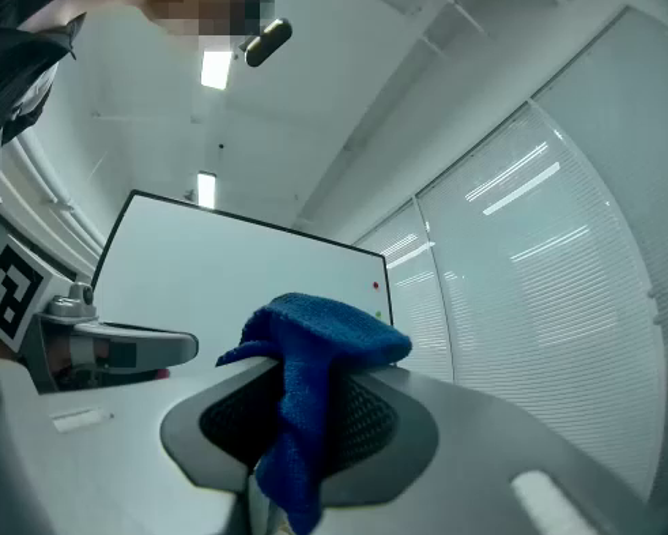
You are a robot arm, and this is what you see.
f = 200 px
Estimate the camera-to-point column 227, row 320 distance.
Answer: Maybe 574 millimeters.
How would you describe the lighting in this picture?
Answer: Bright indoor ceiling lights
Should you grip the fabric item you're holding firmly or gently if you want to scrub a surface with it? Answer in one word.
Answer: Firmly
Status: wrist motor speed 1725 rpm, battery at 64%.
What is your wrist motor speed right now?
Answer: 1725 rpm
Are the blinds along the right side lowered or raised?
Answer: The blinds are lowered.
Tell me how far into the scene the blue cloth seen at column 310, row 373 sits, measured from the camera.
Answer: 91 millimeters or so.
